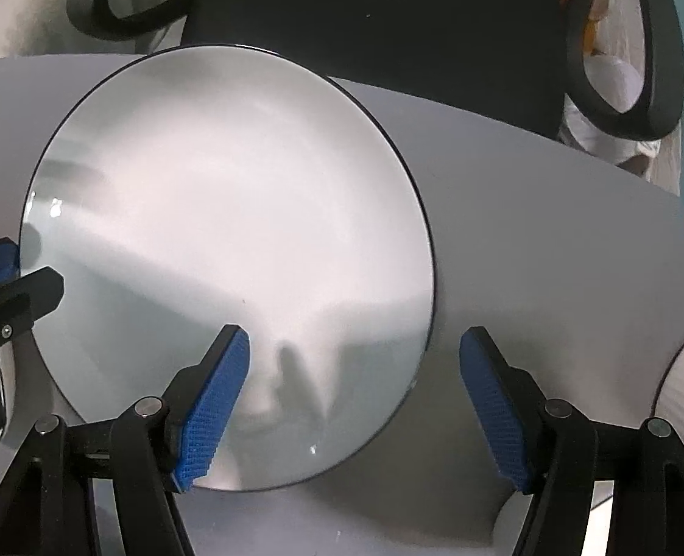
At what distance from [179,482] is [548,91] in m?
0.47

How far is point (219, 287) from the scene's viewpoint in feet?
0.47

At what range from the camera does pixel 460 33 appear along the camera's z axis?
0.34 meters

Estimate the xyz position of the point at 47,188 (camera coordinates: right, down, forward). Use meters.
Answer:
(-0.123, -0.033, 0.117)

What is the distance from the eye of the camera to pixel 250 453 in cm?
13.2

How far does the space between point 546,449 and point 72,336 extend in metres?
0.17

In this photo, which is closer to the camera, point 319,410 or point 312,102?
point 312,102

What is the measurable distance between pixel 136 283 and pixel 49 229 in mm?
47

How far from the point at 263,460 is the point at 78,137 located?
143 mm

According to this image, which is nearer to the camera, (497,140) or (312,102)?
(312,102)

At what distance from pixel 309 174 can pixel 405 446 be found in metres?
0.14

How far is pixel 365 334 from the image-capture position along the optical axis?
128 millimetres

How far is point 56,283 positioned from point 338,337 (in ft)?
0.39

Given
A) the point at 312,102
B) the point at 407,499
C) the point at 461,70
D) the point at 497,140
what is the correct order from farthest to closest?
1. the point at 461,70
2. the point at 407,499
3. the point at 497,140
4. the point at 312,102

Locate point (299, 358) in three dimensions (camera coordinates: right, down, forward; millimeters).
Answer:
(-16, 31, 140)

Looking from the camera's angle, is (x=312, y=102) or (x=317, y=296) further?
(x=317, y=296)

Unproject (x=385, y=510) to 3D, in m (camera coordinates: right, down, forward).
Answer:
(0.022, 0.130, 0.179)

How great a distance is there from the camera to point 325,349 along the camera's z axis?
0.446ft

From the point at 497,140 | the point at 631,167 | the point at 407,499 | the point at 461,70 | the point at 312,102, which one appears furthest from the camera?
the point at 631,167

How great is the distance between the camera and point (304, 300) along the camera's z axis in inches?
5.46

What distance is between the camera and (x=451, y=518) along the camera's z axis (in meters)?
0.18

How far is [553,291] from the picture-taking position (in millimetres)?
160

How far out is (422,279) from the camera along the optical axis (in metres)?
0.11
